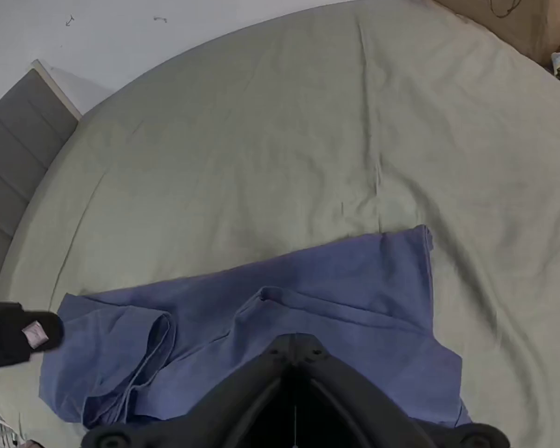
Taking depth into account, point (437, 255) and point (110, 197) are 18.8 inches apart.
In this image, the depth of point (433, 378) is roughly 5.6 inches.
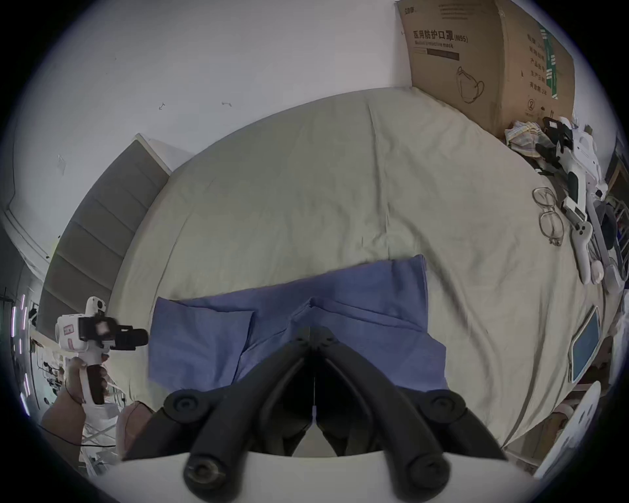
Taking depth into account, point (377, 280) and point (335, 109) are 25.1 inches apart.
In this image, the depth of point (380, 247) is roughly 9.1 inches.
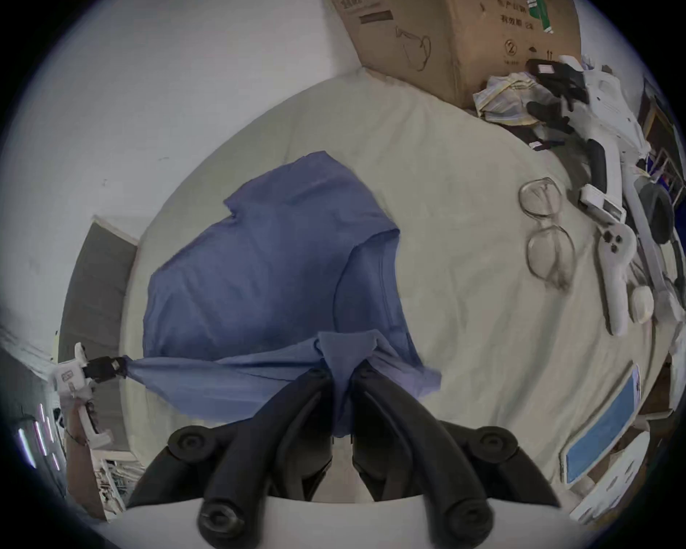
Taking depth into account, point (492, 182) and point (340, 210) are 8.0 inches apart.
In this image, the depth of point (340, 210) is roughly 10.1 inches.
